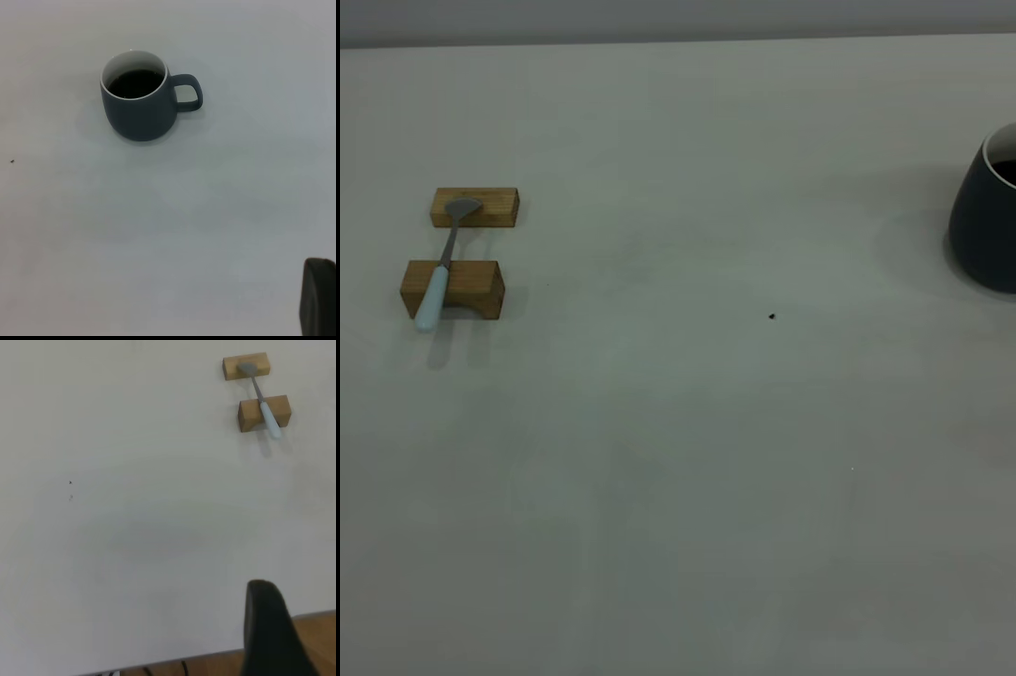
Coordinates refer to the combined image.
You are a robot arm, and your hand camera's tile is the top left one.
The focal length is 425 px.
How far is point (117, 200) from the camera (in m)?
0.531
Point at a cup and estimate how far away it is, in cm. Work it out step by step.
Position in the image: (141, 115)
Endpoints: (119, 55), (171, 126)
Size in pixels = sqrt((171 - 119)^2 + (126 - 55)^2) = 88 px
True size ≈ 11.4 cm
Distance = focal length * true size / size in pixels = 425 * 11.4 / 88 = 55.1 cm
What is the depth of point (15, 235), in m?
0.508
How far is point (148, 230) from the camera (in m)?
0.511
